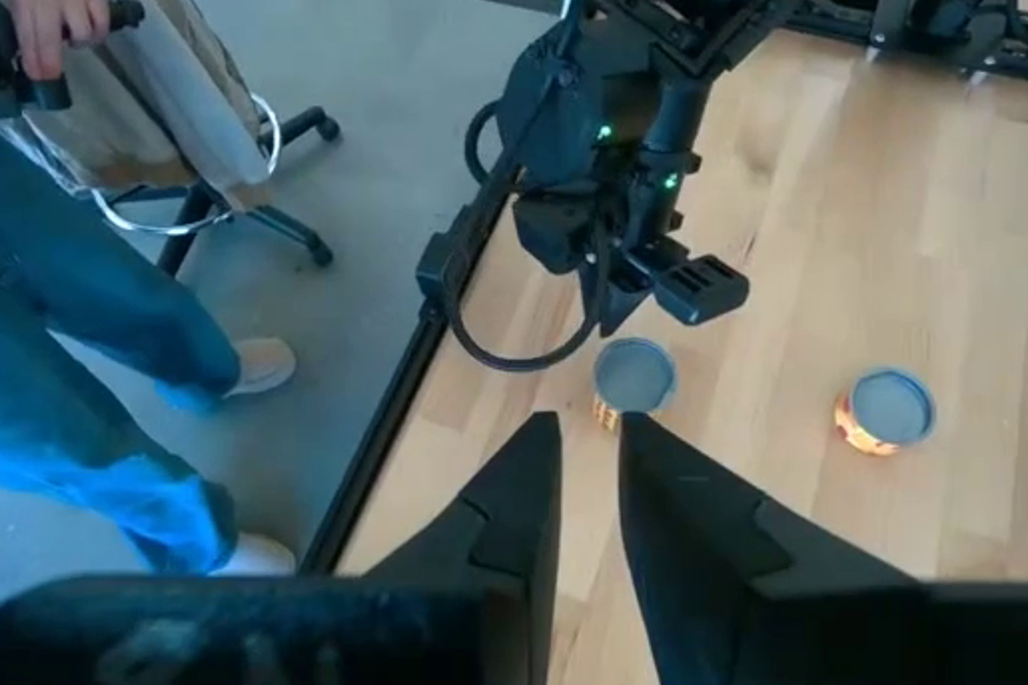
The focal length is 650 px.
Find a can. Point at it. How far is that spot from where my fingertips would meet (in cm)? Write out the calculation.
Where the fingertips would meet: at (575, 444), depth ≈ 10.9 cm
Can: at (887, 404), depth ≈ 50.2 cm
Ahead = object depth - fingertip depth = 50.2 - 10.9 = 39.3 cm
Right of the fingertips ≈ 28.3 cm
Down from the fingertips ≈ 3.7 cm
Straight-line distance = √(ahead² + right² + down²) = √(39.3² + 28.3² + 3.7²) = 48.6 cm
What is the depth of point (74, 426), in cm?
91.1
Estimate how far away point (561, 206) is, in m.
0.38
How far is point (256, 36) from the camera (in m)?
1.93
